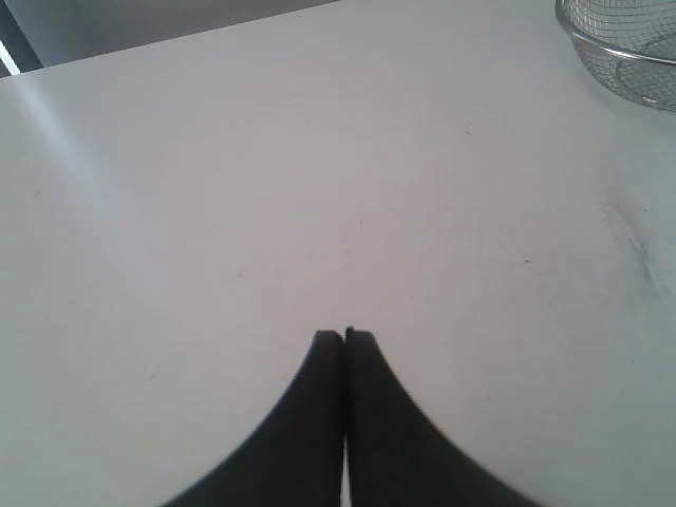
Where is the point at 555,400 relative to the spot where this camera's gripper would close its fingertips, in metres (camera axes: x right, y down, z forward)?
(0.098, 0.046, 0.120)

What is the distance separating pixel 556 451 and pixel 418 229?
5.89 inches

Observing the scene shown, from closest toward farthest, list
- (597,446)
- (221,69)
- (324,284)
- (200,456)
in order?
(597,446)
(200,456)
(324,284)
(221,69)

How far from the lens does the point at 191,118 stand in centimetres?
48.9

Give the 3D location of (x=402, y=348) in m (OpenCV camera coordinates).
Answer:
(0.035, 0.062, 0.272)

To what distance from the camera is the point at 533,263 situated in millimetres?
298

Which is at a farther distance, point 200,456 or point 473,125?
point 473,125

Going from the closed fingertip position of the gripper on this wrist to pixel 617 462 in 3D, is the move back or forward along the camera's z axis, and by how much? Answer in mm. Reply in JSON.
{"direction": "forward", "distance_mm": 98}

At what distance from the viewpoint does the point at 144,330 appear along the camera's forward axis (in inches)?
12.27

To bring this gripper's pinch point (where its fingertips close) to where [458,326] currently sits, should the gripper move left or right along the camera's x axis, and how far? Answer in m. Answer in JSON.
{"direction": "right", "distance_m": 0.063}

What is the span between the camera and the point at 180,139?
0.464 metres

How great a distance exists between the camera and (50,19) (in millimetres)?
689

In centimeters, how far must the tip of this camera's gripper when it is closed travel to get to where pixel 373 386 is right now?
3.0

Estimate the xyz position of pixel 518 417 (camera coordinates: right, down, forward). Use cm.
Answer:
(8.2, 8.5, 23.7)

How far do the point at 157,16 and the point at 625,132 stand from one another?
1.962 feet

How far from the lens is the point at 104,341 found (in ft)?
1.020

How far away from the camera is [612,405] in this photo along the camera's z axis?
9.22 inches

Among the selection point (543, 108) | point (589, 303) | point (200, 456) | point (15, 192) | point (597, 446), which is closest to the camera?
point (597, 446)

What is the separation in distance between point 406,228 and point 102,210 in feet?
0.779

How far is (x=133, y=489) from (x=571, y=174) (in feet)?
1.021

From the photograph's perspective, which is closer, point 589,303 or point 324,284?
point 589,303

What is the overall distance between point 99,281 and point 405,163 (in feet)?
0.746

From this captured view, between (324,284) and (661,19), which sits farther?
(661,19)

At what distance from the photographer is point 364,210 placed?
0.355 m

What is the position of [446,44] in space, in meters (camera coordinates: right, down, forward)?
(0.107, -0.179, 0.507)

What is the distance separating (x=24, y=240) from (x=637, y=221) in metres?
0.421

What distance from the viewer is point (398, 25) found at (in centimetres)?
55.9
